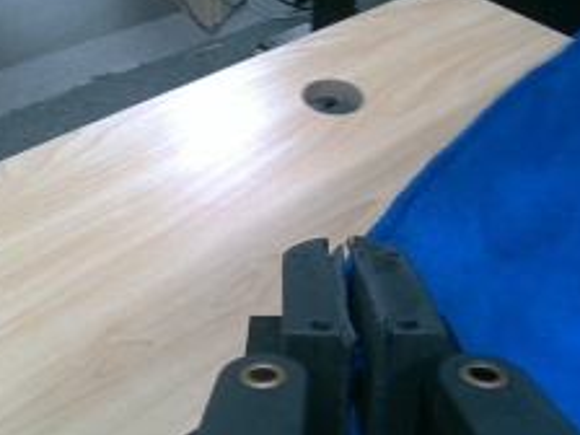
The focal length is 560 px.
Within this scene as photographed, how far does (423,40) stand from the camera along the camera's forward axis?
20.75 inches

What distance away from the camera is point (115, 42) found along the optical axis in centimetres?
162.2

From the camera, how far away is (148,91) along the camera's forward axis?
1.464 m

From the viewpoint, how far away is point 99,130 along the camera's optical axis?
41.1 centimetres

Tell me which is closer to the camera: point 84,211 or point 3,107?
point 84,211

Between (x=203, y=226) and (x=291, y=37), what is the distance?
1.407 m

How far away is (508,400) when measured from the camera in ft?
0.208

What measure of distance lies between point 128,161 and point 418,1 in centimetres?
35.7

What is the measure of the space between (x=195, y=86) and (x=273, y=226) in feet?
0.543

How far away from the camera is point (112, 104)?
1.415 m

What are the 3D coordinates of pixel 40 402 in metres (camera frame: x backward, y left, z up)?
(-0.263, 0.121, -0.089)

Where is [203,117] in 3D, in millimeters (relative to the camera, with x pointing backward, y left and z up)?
(-429, 66, 75)

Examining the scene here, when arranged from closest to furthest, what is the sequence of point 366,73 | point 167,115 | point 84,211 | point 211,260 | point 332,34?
point 211,260 → point 84,211 → point 167,115 → point 366,73 → point 332,34

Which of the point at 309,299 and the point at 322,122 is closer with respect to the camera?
the point at 309,299

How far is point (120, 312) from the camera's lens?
0.302 m

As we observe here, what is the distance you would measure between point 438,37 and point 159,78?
1.109 metres

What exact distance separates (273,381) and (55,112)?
57.53 inches

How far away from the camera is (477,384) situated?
0.219ft

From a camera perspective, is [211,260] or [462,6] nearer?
[211,260]

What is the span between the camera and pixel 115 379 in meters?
0.274

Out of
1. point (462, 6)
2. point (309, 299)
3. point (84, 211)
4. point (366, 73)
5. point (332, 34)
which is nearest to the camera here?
point (309, 299)

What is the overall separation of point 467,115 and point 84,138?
29.1 centimetres

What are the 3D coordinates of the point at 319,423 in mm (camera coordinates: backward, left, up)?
(-80, -4, -30)
